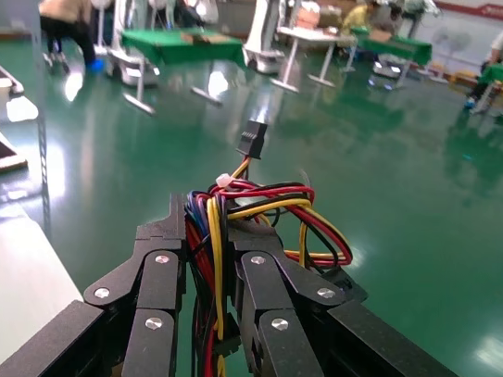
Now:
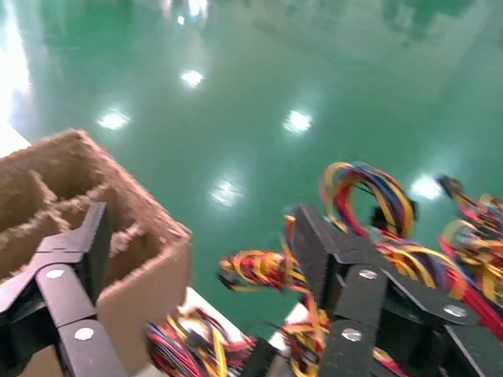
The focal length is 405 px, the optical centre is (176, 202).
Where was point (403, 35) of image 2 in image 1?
[466, 192]
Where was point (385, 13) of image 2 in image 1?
[448, 168]
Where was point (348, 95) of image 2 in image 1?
[411, 252]
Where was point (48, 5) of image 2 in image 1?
[124, 124]
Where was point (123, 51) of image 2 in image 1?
[185, 175]
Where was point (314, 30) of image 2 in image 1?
[375, 177]
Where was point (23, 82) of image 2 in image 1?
[86, 194]
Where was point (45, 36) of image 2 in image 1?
[115, 152]
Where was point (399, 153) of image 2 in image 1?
[471, 329]
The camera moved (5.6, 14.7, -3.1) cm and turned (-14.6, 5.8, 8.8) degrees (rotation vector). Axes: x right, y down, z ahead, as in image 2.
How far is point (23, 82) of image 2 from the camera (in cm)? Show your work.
Same point in image 1: (86, 194)
Lens distortion: small
Corrected for the turn = (86, 194) rotated by (14.6, -5.8, -8.8) degrees = (29, 105)
Shift in y = 105 - 82 = 23 px
Pixels from centre = 105 - 202 = -97 px
Depth = (focal length * move down - pixels from centre * move ahead) / shift = (405 * 14.7 - (-97) * (-3.1)) / 23 = (5953.5 - 300.7) / 23 = 5652.8 / 23 = 245.8 cm
